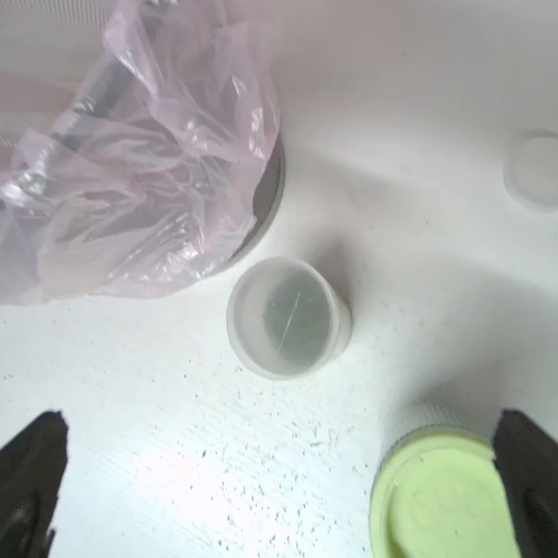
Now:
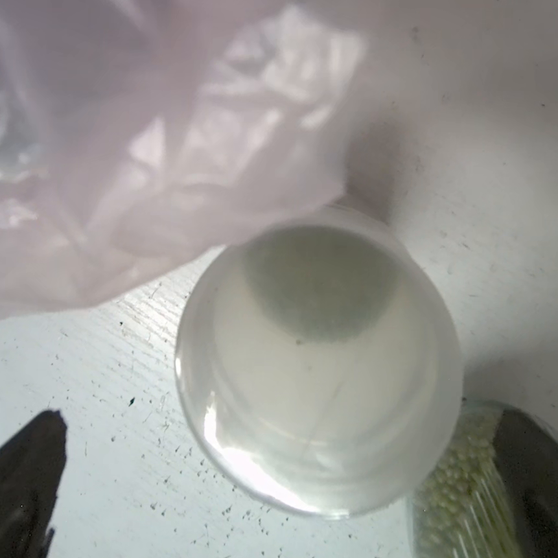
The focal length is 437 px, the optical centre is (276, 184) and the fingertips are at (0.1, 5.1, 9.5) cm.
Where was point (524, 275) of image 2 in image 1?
[441, 325]
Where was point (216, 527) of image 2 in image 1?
[265, 555]
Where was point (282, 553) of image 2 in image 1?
out of view
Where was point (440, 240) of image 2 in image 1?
[385, 309]
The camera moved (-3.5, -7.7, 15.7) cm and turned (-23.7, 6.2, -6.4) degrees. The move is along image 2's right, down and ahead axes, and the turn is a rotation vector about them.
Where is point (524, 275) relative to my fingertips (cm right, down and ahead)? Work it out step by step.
In image 1: (441, 325)
Lens distortion: small
With the camera's turn undone = (441, 325) rotated by (23.7, -6.2, 6.4) degrees = (376, 152)
Disparity in x = 376 - 524 = -148 px
Pixels from centre = 376 - 276 = 100 px
Depth = (focal length * move right - pixels from centre * move ahead) / disparity = (437 * (-3.5) - 100 * 15.7) / (-148) = (-1529.5 - 1570) / (-148) = -3099.5 / (-148) = 20.9 cm
Right of the camera: about 11.9 cm
Down from the camera: about 4.0 cm
From the fingertips = (right, down, depth) - fingertips = (11.9, 4.0, 20.9) - (0.1, 5.1, 9.5) = (11.8, -1.1, 11.4) cm
Would the fingertips close on that exact spot? no
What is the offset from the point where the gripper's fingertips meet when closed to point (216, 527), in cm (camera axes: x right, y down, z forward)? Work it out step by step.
In image 1: (265, 555)
Lens distortion: small
With the camera's turn undone = (265, 555) rotated by (23.7, -6.2, 6.4) degrees = (200, 312)
Disparity in y = 312 - 527 = -215 px
Pixels from centre = 312 - 184 = 128 px
Depth = (focal length * move down - pixels from centre * move ahead) / disparity = (437 * (-7.7) - 128 * 15.7) / (-215) = (-3364.9 - 2009.6) / (-215) = -5374.5 / (-215) = 25.0 cm
Right of the camera: about -3.5 cm
Down from the camera: about 18.4 cm
From the fingertips = (right, down, depth) - fingertips = (-3.5, 18.4, 25.0) - (0.1, 5.1, 9.5) = (-3.6, 13.3, 15.5) cm
Would the fingertips close on that exact spot? no
